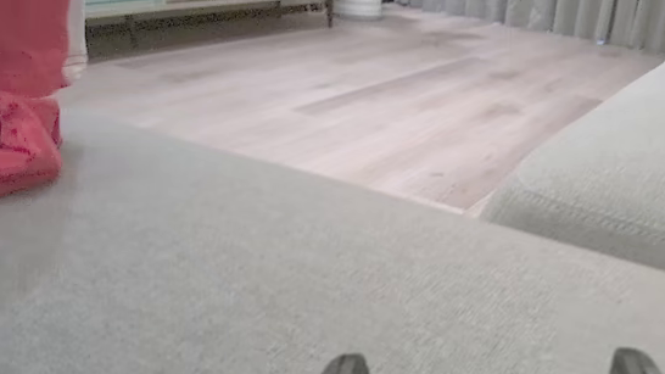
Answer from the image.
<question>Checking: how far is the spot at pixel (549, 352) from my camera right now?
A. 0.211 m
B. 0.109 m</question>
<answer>A</answer>
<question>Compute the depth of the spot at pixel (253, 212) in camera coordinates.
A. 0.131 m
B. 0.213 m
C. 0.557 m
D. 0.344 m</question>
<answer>D</answer>
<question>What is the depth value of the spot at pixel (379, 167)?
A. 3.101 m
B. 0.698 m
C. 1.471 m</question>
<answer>C</answer>
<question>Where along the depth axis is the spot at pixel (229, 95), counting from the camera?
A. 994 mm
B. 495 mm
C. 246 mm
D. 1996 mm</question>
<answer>D</answer>
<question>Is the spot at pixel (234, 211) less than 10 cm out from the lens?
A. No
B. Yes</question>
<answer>A</answer>
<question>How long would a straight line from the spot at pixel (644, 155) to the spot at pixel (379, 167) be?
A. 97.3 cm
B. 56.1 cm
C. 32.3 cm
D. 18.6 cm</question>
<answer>A</answer>
